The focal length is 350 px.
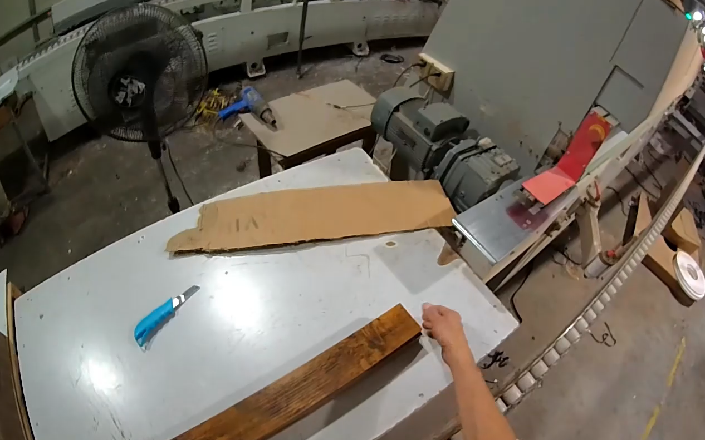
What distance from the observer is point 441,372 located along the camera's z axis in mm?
635

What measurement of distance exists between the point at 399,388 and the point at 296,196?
535mm

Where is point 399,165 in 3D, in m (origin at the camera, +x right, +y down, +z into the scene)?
(0.227, -0.265, 1.656)

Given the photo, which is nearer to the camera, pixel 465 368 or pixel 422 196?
pixel 465 368

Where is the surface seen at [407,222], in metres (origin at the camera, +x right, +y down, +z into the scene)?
(0.141, 0.006, 0.879)

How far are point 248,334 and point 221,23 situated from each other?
264.9 centimetres

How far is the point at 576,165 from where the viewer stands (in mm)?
854

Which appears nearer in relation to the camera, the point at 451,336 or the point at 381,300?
the point at 451,336

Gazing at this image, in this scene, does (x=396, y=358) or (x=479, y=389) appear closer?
(x=479, y=389)

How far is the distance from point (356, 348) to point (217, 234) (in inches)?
16.64

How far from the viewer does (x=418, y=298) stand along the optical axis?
754 mm

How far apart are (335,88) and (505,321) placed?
127.4 centimetres

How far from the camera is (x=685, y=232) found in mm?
2039

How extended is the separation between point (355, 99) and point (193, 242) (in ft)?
3.625

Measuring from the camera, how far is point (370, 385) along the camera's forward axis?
0.624 meters

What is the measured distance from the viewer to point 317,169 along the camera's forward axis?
3.224 feet

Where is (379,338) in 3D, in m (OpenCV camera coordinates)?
(0.046, 0.221, 0.619)

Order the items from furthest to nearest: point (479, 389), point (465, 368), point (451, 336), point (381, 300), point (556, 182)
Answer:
point (556, 182) → point (381, 300) → point (451, 336) → point (465, 368) → point (479, 389)

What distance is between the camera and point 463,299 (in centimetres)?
75.7

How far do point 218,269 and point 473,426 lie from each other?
2.021 feet

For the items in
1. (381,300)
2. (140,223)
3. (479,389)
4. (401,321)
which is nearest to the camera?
(479,389)

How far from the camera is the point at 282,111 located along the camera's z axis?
54.28 inches

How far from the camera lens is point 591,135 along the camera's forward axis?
0.784 metres
